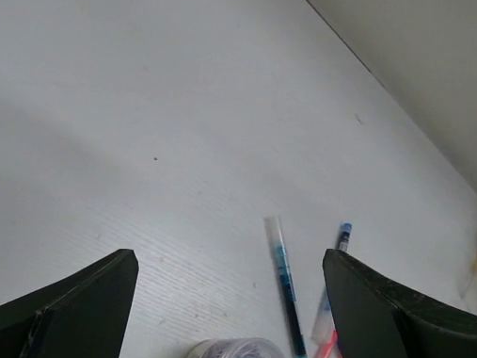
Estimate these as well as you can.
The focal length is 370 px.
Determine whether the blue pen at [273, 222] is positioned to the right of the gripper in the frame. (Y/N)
Y.
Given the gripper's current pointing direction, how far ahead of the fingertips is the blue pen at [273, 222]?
138 millimeters.
